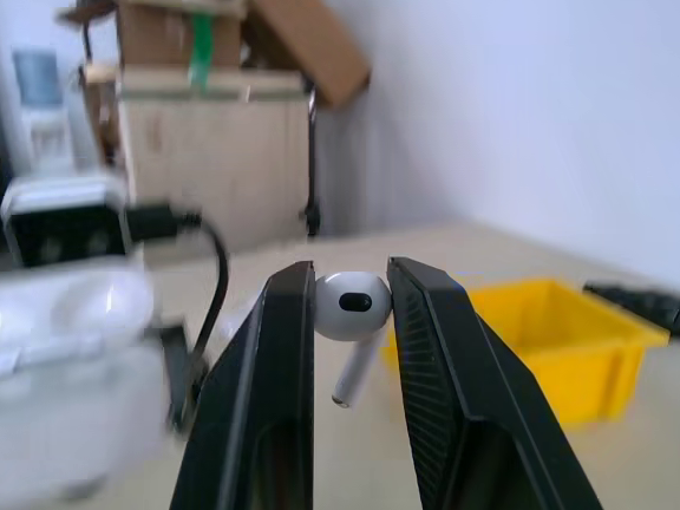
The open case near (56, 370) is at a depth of 4.0 inches.
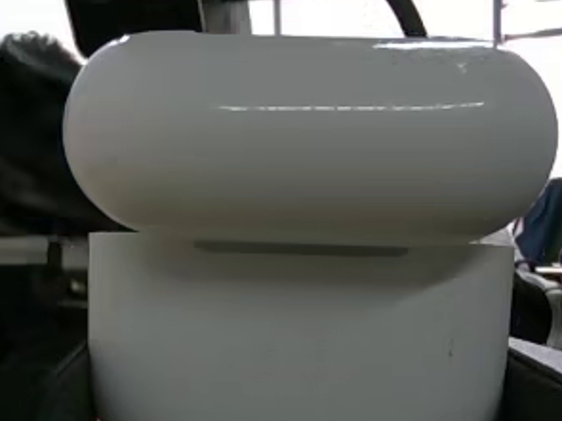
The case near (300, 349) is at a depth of 3.3 inches.
